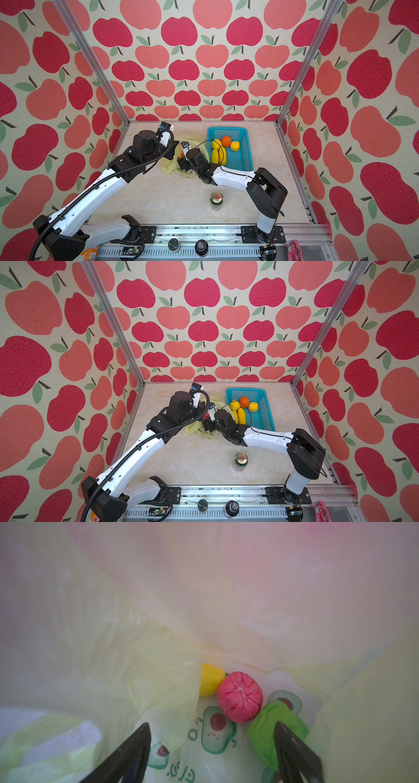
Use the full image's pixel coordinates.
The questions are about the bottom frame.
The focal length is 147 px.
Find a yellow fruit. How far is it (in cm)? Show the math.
Pixel: (211, 682)
Edges: (211, 694), (214, 666)
Apparent size = √((214 − 211)² + (694 − 666)²) = 28 px
Physical size ≈ 4.9 cm
Distance = focal length × physical size ÷ apparent size = 147 × 4.9 ÷ 28 = 25.7 cm
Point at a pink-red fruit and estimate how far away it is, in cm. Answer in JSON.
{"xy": [239, 697], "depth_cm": 21.7}
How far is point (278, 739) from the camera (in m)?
0.088
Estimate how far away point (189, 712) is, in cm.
24.9
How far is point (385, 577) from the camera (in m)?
0.275
